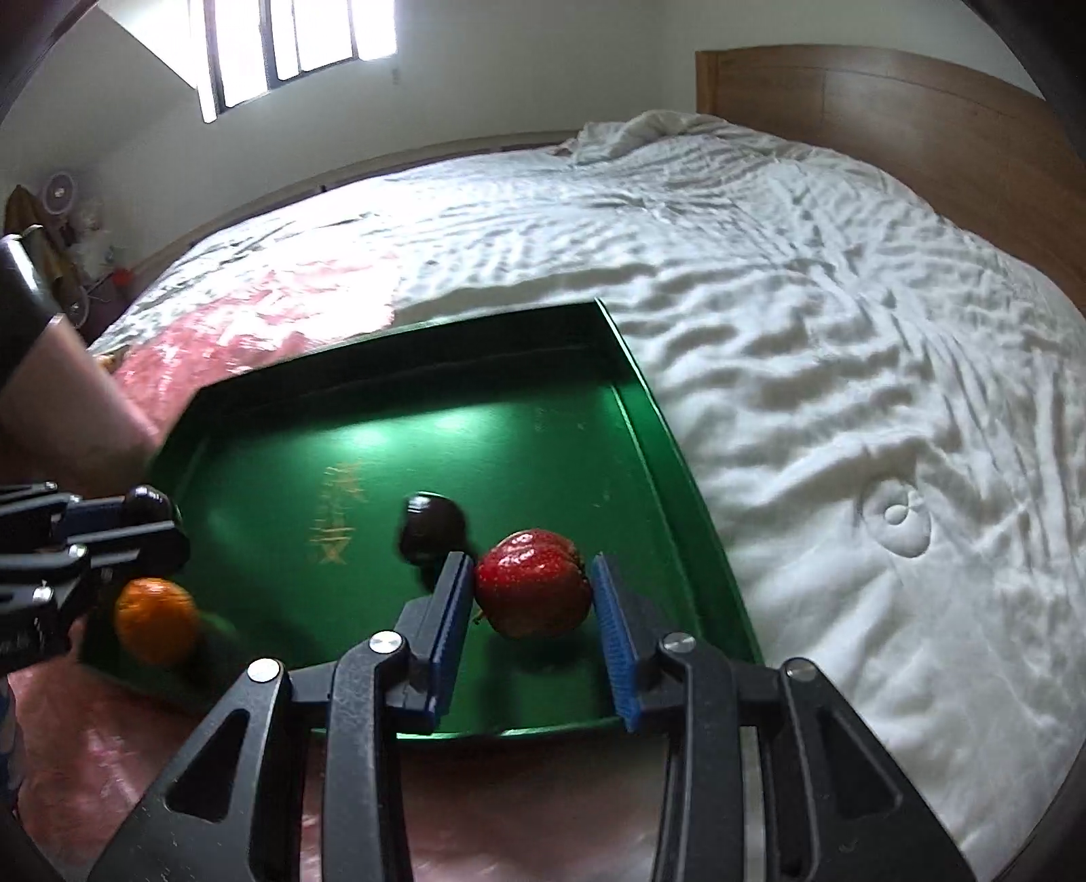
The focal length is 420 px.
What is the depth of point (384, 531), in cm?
17.9
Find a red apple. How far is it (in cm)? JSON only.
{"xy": [533, 583], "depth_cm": 10.9}
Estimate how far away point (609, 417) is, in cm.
21.6
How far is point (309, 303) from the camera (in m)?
0.34
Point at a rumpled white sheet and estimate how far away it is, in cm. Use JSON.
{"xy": [848, 338], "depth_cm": 22.1}
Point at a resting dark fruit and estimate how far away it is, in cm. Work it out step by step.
Location: (430, 526)
Edge pixels: (433, 494), (433, 566)
Size in pixels = 566 − 494 = 72 px
Physical size ≈ 2.8 cm
Depth = focal length × physical size / size in pixels = 420 × 2.8 / 72 = 16.3 cm
